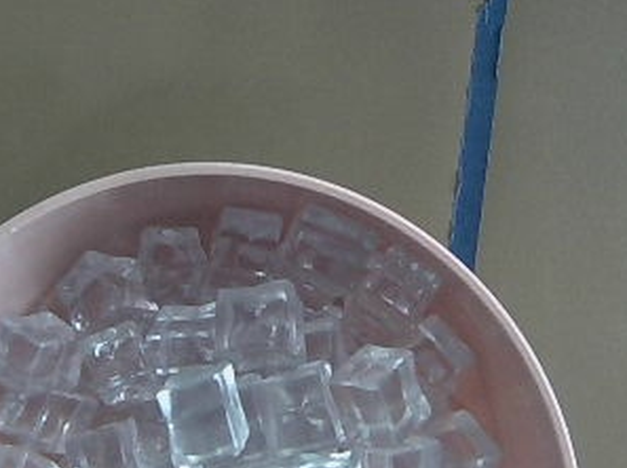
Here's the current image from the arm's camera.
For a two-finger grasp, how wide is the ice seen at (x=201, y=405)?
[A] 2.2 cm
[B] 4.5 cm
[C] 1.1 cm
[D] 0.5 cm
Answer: [A] 2.2 cm
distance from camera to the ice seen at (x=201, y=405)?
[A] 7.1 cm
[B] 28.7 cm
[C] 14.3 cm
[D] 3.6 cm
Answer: [B] 28.7 cm
